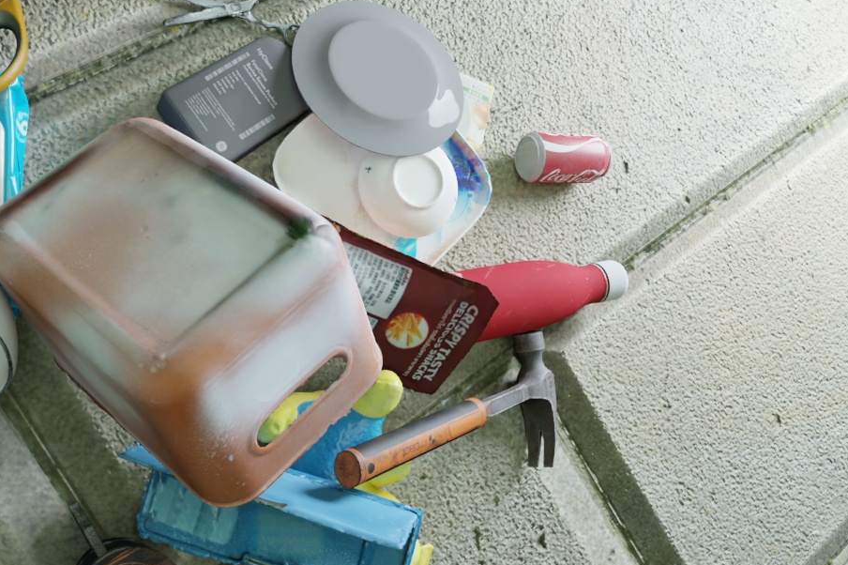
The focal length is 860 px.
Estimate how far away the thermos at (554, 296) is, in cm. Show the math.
Opposite edges: (458, 273), (627, 284)
True span across the line of sight ≈ 17.4 cm
Span in pixels = √((627 - 458)² + (284 - 273)²) = 169 px
Distance = focal length × true span / span in pixels = 860 × 17.4 / 169 = 88.5 cm
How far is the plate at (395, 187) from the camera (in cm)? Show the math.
Opposite edges: (286, 135), (480, 218)
True span across the line of sight ≈ 20.5 cm
Span in pixels = √((480 - 286)² + (218 - 135)²) = 211 px
Distance = focal length × true span / span in pixels = 860 × 20.5 / 211 = 83.6 cm
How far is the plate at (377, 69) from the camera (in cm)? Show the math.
Opposite edges: (293, 75), (459, 75)
True span across the line of sight ≈ 16.0 cm
Span in pixels = 459 - 293 = 166 px
Distance = focal length × true span / span in pixels = 860 × 16.0 / 166 = 82.9 cm
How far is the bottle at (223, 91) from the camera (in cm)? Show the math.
Opposite edges: (163, 121), (291, 51)
True span across the line of sight ≈ 13.8 cm
Span in pixels = √((291 - 163)² + (121 - 51)²) = 146 px
Distance = focal length × true span / span in pixels = 860 × 13.8 / 146 = 81.3 cm
